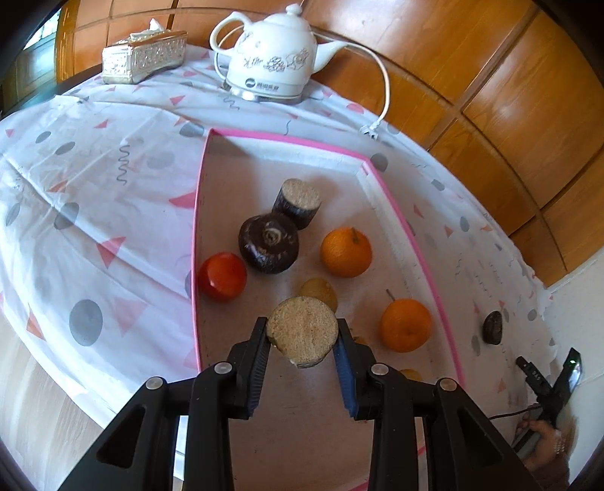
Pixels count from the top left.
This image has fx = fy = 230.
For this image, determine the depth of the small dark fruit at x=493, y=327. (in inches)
I'd say 8.9in.
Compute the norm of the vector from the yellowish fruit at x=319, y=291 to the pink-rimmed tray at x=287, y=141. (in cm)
Around 16.6cm, point to point.
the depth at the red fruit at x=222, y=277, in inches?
Somewhere near 4.8in.
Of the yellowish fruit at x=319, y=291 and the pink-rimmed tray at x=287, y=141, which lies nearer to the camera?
The yellowish fruit, it seems.
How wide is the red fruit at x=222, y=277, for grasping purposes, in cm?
2.8cm or so.
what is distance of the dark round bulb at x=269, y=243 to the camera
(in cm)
It's 14.7cm away.
